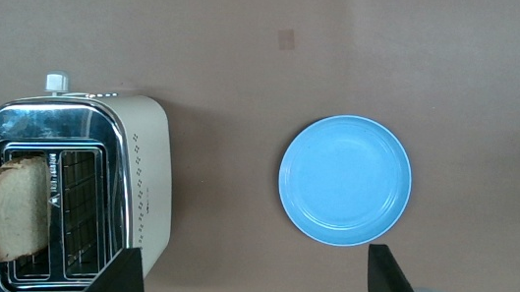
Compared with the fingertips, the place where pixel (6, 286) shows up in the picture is lower.
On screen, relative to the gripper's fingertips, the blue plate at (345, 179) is higher.
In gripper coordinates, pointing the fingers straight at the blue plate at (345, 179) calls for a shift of 11 cm right and 8 cm down.
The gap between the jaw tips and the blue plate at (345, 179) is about 43 cm.
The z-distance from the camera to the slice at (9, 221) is 37 cm.
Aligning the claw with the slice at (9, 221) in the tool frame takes 26 cm left and 7 cm down.
